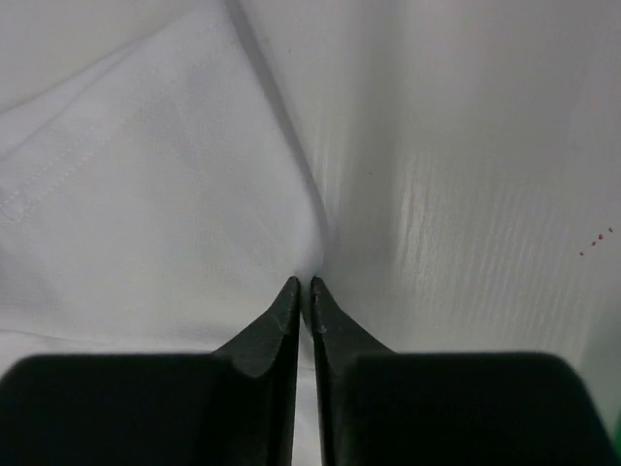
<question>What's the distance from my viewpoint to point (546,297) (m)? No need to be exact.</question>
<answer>0.14 meters.</answer>
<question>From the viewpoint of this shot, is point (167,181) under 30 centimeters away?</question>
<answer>yes</answer>
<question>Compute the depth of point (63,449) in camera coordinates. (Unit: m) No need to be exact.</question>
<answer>Around 0.03 meters.</answer>
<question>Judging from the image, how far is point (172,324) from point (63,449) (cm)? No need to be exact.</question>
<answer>Close to 14 centimeters.</answer>
